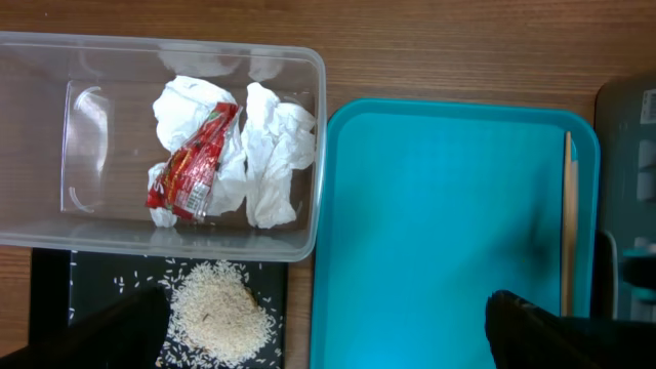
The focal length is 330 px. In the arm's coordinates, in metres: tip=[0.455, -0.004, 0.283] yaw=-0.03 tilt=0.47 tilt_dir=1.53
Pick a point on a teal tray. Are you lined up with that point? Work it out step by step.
Teal tray: pixel (443, 204)
Where the gripper would land: (326, 220)
Offset right in the picture ≈ 0.132 m
Offset up in the picture ≈ 0.019 m
Picture right, in the arm's axes = (cos(yaw), sin(yaw)) = (cos(-0.03), sin(-0.03)) = (1.000, -0.030)
Picture up, in the arm's axes = (-sin(yaw), cos(yaw)) = (0.030, 1.000)
Move = offset right * picture right + offset up * picture up = 0.132 * (1.000, -0.030) + 0.019 * (0.030, 1.000) = (0.133, 0.015) m
Goal = tip + move = (0.455, -0.004) + (0.133, 0.015) = (0.588, 0.011) m
Distance to move = sqrt(0.133^2 + 0.015^2) = 0.134 m
Lined up (within 0.02 m)? 0.134 >= 0.02, so no
